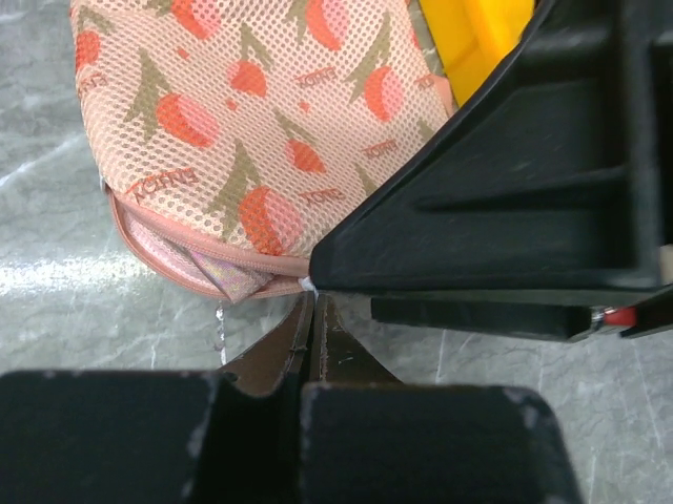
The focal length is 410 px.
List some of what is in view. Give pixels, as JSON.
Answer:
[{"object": "bra", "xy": [208, 274]}]

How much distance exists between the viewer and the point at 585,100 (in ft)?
0.31

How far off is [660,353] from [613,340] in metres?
0.05

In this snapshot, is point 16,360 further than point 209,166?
Yes

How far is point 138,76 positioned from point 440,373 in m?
0.21

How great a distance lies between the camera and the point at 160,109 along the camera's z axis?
0.14m

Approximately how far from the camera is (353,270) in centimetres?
10.9

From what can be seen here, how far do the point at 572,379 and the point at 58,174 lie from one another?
327 mm

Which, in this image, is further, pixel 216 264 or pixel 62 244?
pixel 62 244

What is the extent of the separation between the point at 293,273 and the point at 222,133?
59mm

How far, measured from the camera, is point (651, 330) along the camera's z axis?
0.375ft

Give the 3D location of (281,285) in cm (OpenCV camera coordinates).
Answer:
(-2.0, 1.1, 15.4)

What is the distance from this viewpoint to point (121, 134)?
135 millimetres

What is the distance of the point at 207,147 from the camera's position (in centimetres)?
14.5

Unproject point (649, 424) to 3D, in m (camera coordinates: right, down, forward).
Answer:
(0.222, 0.120, 0.287)

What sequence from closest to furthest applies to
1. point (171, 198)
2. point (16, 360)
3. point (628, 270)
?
point (628, 270), point (171, 198), point (16, 360)

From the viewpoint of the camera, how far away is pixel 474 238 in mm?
98

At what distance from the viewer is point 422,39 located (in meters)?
0.28
